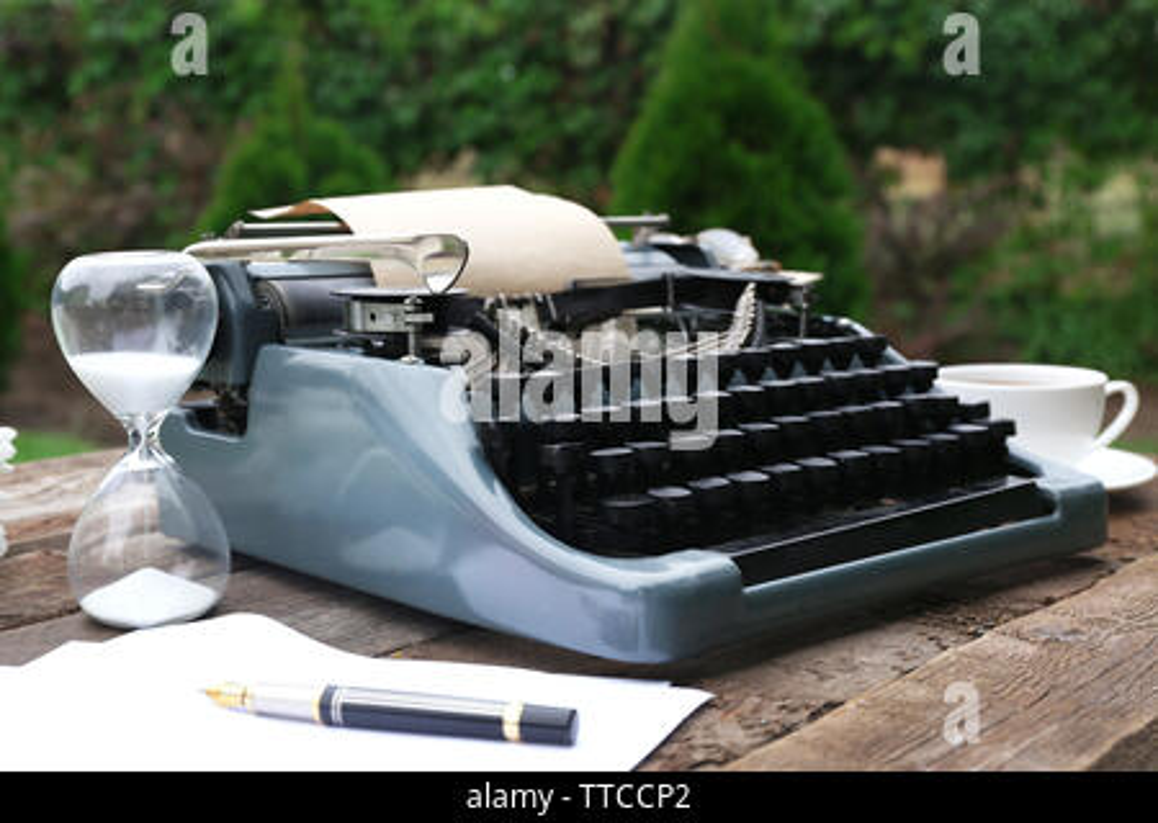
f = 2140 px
true distance the vintage typewriter located at [595, 443] to the typewriter keyboard located at [765, 461]	83 millimetres
true distance the white coffee cup located at [1046, 405] to the rolled paper located at [490, 235]	267 millimetres
camera-to-rolled paper distance	971 millimetres
